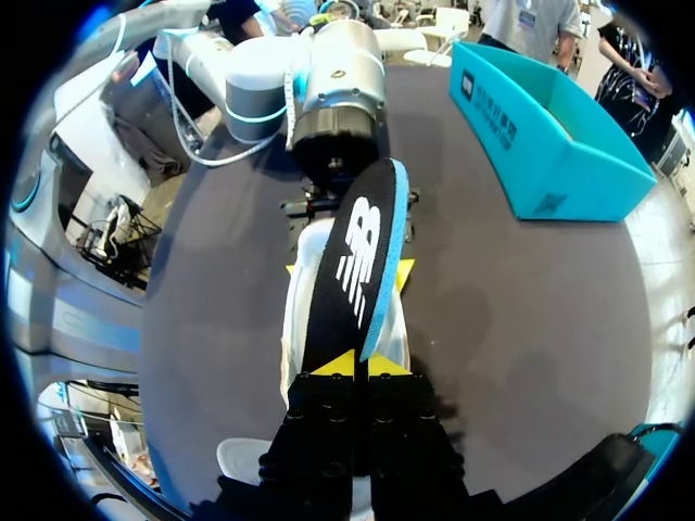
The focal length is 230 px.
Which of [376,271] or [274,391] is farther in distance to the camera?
[274,391]

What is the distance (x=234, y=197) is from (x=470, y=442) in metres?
0.48

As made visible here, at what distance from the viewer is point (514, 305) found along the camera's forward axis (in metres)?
0.21

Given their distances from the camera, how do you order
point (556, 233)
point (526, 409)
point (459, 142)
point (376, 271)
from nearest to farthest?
point (376, 271) < point (526, 409) < point (556, 233) < point (459, 142)

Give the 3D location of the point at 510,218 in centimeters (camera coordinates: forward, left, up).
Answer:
(25.3, -19.6, 6.4)

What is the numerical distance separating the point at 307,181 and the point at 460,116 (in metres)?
0.35

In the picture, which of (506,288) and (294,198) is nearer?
(506,288)

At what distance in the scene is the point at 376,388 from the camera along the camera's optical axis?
3.17 inches

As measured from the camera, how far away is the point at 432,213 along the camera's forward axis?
270 mm

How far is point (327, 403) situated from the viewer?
2.88 inches

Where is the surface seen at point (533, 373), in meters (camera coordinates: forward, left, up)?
(0.181, -0.190, -0.120)

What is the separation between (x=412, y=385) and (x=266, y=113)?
335 mm

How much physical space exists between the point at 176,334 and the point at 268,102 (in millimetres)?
357

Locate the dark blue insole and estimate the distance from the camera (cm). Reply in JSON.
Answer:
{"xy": [364, 250], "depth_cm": 10.5}

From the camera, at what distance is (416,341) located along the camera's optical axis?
0.22m

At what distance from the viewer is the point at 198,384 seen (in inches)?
8.70

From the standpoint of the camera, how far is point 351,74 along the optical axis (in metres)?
0.17

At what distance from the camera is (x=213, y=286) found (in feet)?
0.90
